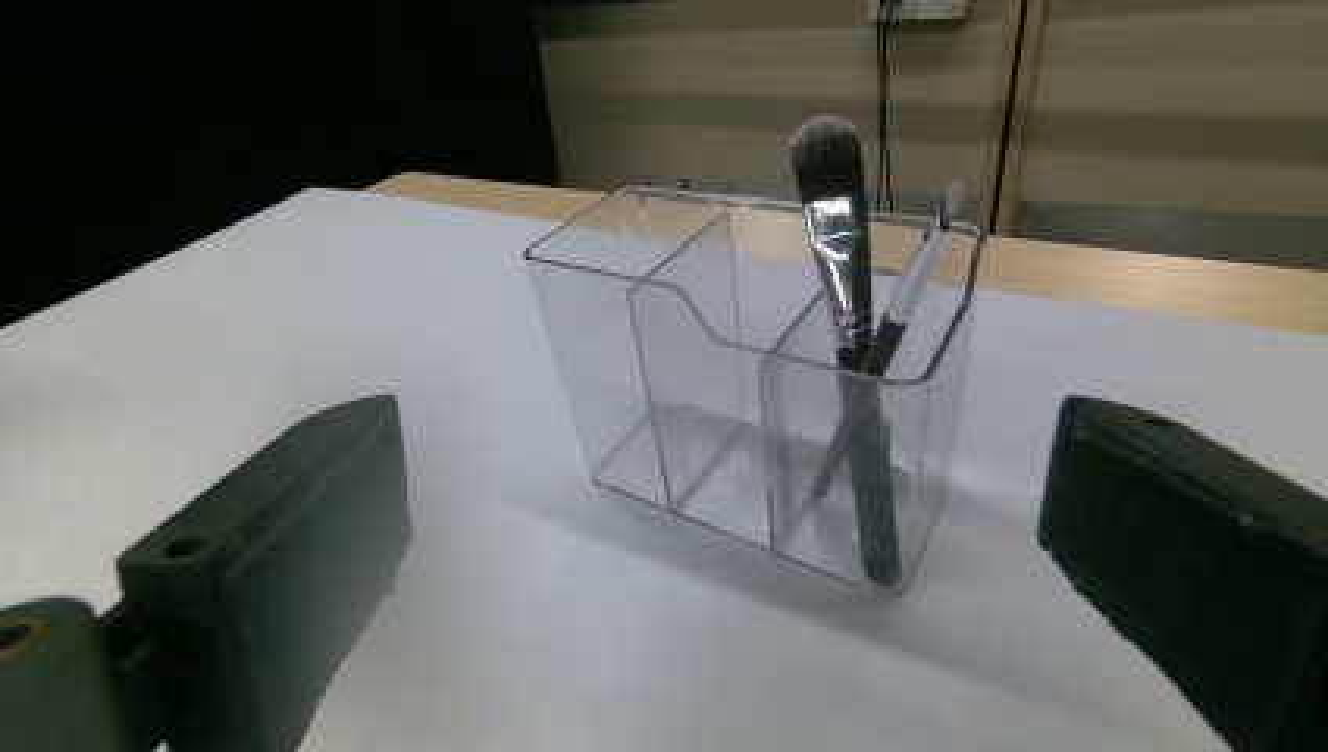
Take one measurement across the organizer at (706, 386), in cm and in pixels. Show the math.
Real span: about 11.2 cm
Opposite edges: (720, 527), (761, 200)
Apparent span = sqrt((761 - 720)^2 + (527 - 200)^2) = 330 px
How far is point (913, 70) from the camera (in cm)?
130.3
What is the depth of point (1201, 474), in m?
0.069
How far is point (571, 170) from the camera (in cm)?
185.0
